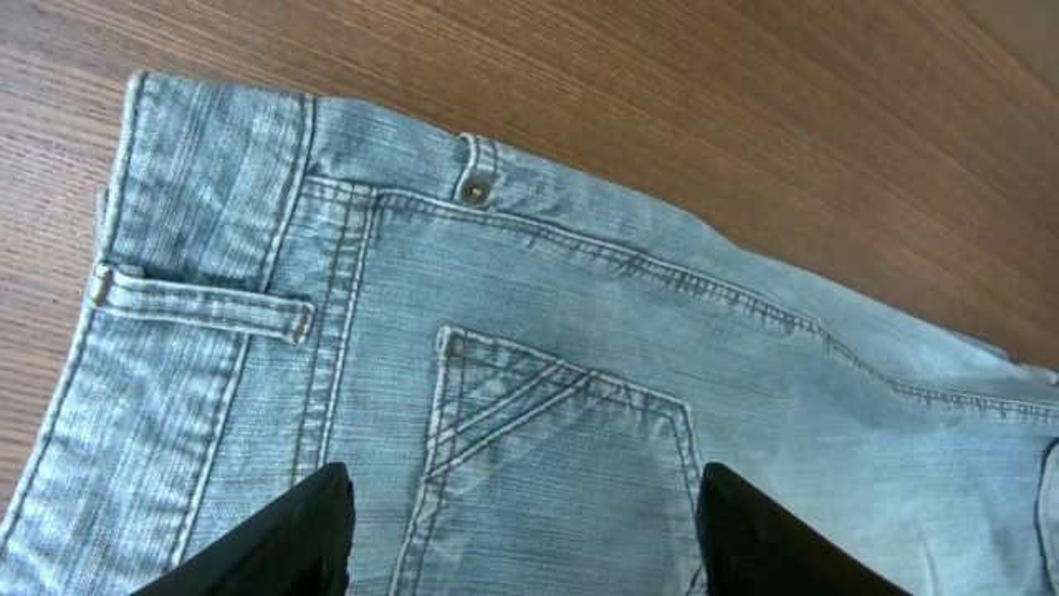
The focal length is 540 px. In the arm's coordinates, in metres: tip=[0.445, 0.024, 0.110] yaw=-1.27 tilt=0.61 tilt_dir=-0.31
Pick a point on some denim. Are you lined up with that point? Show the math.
Denim: at (391, 300)
Where the gripper would land, going straight down: (411, 394)
Offset right in the picture ~ -0.007 m
Offset up in the picture ~ 0.037 m
Picture right, in the arm's axes = (cos(yaw), sin(yaw)) = (cos(-1.27), sin(-1.27)) = (0.296, -0.955)
Picture up, in the arm's axes = (-sin(yaw), cos(yaw)) = (0.955, 0.296)
Move = offset right * picture right + offset up * picture up = -0.007 * (0.296, -0.955) + 0.037 * (0.955, 0.296) = (0.033, 0.018) m
Target = tip + move = (0.445, 0.024) + (0.033, 0.018) = (0.478, 0.042) m
Distance to move = sqrt(0.033**2 + 0.018**2) = 0.038 m
Lined up (within 0.02 m)? 0.038 >= 0.02, so no
